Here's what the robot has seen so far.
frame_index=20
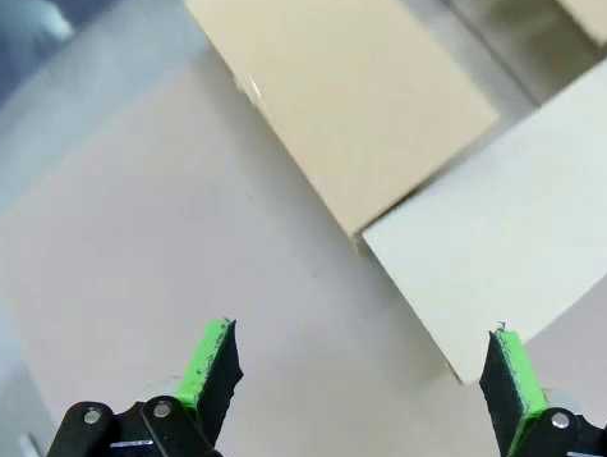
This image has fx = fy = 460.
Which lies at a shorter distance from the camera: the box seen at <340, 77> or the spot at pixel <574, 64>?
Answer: the box seen at <340, 77>
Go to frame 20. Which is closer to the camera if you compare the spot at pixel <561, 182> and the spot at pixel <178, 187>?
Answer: the spot at pixel <561, 182>
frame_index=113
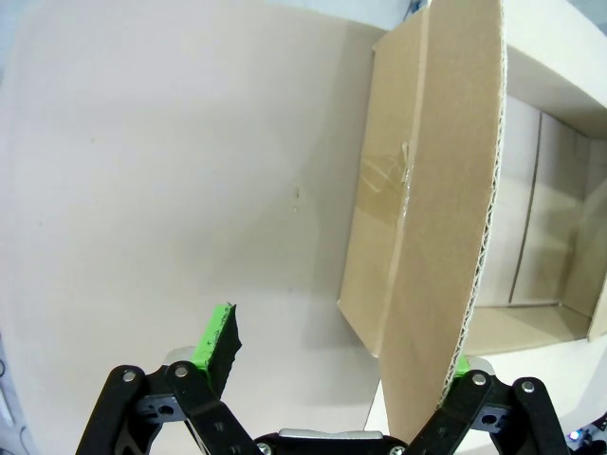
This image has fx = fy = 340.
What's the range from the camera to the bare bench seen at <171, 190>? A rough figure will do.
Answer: 0.28 metres
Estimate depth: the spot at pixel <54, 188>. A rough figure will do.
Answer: 0.26 metres
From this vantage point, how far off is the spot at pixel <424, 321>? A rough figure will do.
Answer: 0.14 metres
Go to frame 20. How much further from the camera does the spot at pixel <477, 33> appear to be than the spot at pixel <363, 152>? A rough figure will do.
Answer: 0.11 metres
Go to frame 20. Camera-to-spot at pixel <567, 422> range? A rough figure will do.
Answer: 0.10 metres
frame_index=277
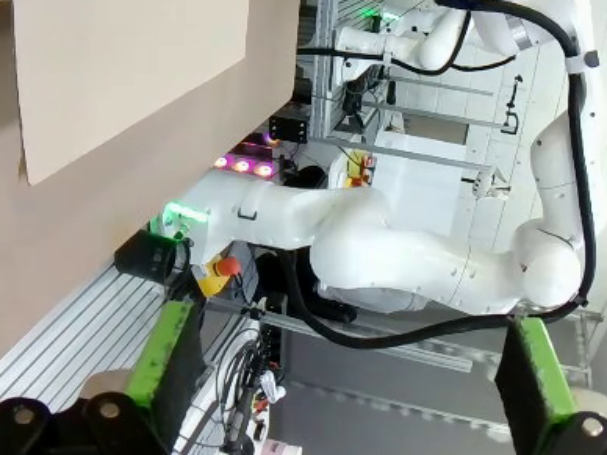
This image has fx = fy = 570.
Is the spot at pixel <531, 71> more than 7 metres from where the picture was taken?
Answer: no
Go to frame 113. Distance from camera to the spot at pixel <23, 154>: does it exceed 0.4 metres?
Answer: no
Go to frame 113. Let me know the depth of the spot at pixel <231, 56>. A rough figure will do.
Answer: 0.27 metres
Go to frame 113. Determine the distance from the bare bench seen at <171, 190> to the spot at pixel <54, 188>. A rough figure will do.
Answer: 0.12 metres
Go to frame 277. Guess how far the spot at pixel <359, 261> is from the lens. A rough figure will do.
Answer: 0.89 metres
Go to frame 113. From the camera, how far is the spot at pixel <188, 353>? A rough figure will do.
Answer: 0.11 metres
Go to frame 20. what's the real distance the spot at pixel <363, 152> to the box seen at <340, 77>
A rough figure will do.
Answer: 0.06 metres
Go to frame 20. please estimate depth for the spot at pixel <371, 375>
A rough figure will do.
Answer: 0.39 metres
